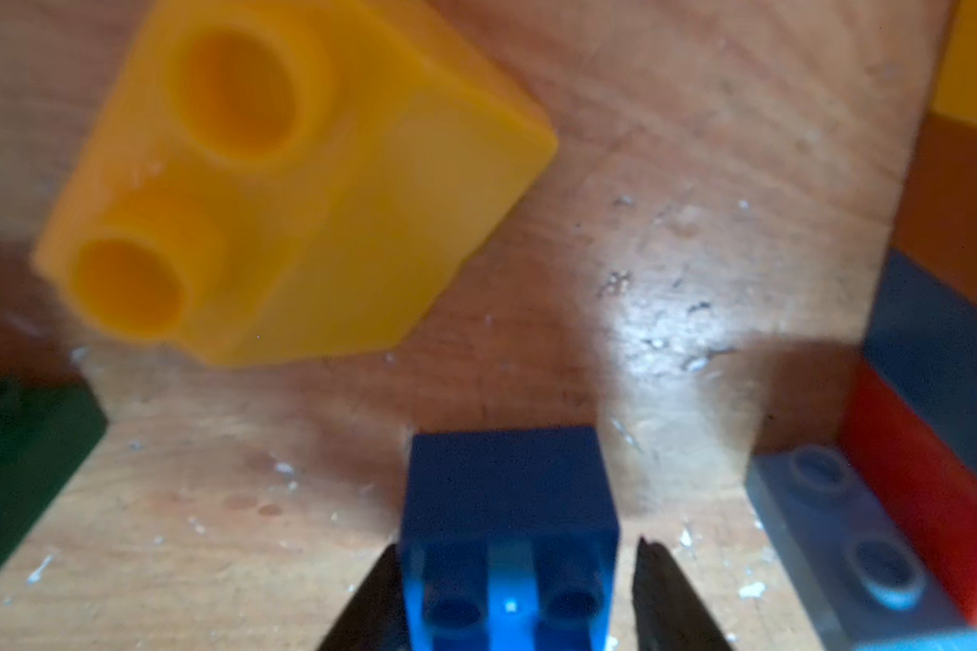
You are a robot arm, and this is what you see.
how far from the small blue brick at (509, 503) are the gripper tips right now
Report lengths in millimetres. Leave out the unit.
25
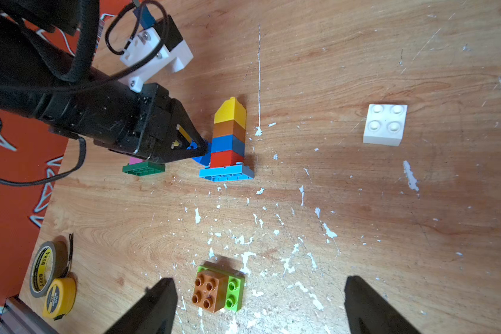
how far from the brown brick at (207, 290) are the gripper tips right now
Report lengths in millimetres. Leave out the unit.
150
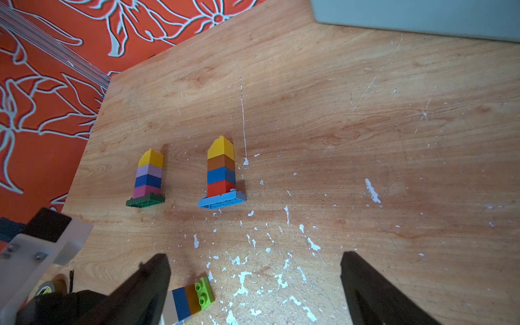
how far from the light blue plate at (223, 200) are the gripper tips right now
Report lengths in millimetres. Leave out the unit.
167
